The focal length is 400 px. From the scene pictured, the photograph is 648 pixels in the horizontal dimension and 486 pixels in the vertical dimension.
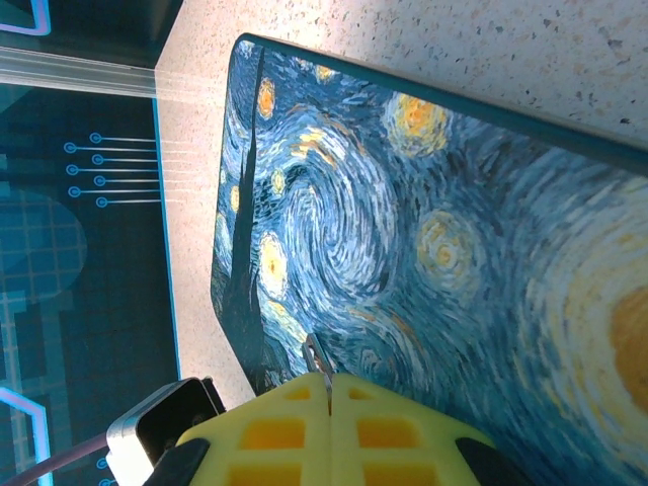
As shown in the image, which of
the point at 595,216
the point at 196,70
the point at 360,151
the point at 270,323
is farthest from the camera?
the point at 196,70

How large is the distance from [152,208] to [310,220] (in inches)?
27.15

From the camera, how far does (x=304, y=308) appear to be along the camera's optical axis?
0.119 m

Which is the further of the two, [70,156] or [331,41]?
[70,156]

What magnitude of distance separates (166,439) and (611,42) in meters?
0.221

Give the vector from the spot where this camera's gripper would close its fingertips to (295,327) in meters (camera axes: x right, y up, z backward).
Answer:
(-0.011, 0.009, -0.032)

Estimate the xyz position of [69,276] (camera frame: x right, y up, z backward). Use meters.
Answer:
(-0.426, -0.050, -0.653)

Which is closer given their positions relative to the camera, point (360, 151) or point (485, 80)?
point (360, 151)

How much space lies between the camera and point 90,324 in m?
0.668

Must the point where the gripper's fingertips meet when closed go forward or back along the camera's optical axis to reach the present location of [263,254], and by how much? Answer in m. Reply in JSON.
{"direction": "forward", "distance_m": 0.047}

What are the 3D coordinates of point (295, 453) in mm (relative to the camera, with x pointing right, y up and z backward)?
(-5, -32, -60)

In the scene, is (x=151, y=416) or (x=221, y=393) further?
(x=221, y=393)

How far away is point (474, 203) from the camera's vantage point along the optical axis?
6.7 cm

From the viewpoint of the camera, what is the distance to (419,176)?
0.076m

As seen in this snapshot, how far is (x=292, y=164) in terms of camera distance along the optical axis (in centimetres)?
11.8

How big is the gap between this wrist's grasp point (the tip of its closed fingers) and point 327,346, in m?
0.018

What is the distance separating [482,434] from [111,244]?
740 mm

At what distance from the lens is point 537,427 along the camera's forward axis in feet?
0.198

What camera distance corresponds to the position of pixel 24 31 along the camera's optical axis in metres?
0.556

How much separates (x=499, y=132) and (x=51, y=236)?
29.45 inches

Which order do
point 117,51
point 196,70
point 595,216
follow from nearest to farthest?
point 595,216
point 196,70
point 117,51

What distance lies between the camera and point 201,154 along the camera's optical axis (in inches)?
17.95

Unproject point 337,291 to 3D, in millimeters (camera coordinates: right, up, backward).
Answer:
(3, -11, -103)

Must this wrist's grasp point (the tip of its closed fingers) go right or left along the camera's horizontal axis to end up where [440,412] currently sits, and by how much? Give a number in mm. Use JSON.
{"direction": "right", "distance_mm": 21}

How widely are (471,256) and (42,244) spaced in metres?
0.743

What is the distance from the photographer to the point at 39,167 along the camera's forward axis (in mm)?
633
